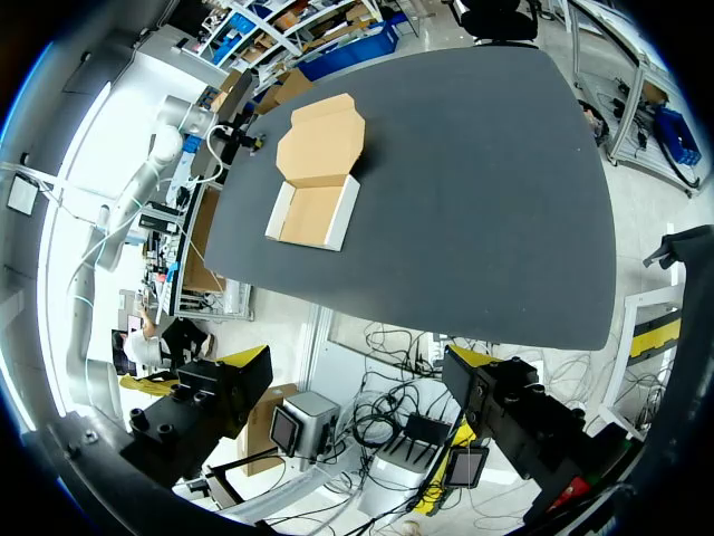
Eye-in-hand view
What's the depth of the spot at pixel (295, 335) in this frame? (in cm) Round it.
146 centimetres
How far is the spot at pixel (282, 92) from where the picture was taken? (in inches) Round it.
63 inches
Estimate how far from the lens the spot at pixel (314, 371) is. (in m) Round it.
1.30 metres
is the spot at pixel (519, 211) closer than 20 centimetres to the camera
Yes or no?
no
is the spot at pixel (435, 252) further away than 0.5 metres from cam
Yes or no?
no
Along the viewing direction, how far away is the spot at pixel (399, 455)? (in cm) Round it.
74 centimetres
